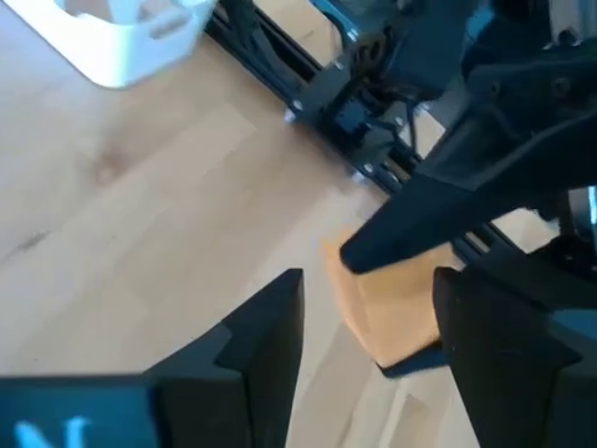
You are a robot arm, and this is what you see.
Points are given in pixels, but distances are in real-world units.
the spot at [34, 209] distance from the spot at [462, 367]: 0.328 m.
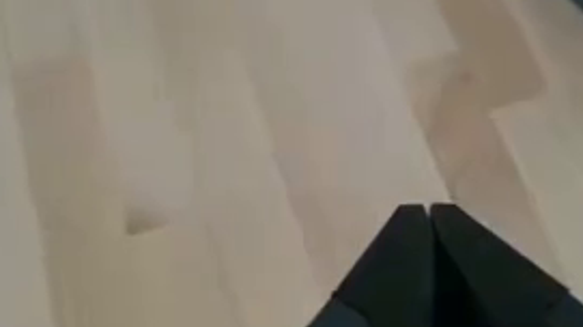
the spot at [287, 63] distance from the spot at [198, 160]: 0.086 m.
